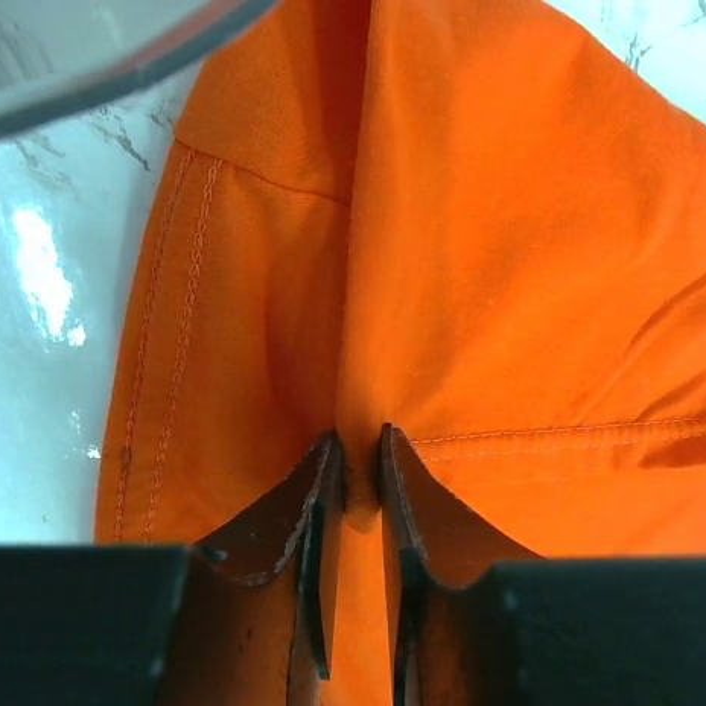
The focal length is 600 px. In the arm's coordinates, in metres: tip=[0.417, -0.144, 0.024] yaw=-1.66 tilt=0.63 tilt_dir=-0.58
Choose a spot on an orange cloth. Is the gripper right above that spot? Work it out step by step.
Orange cloth: at (437, 221)
Going straight down, the gripper lands at: (349, 427)
Offset right in the picture ≈ 0.023 m
Offset up in the picture ≈ 0.052 m
Picture right, in the arm's axes = (cos(yaw), sin(yaw)) = (cos(-1.66), sin(-1.66)) = (-0.089, -0.996)
Picture up, in the arm's axes = (-sin(yaw), cos(yaw)) = (0.996, -0.089)
Move = offset right · picture right + offset up · picture up = 0.023 · (-0.089, -0.996) + 0.052 · (0.996, -0.089) = (0.050, -0.028) m
New position = tip + move = (0.417, -0.144) + (0.050, -0.028) = (0.467, -0.172) m
Length of the move = √(0.050² + (-0.028)²) = 0.057 m
Lined up (within 0.02 m)? 0.057 ≥ 0.02, so no
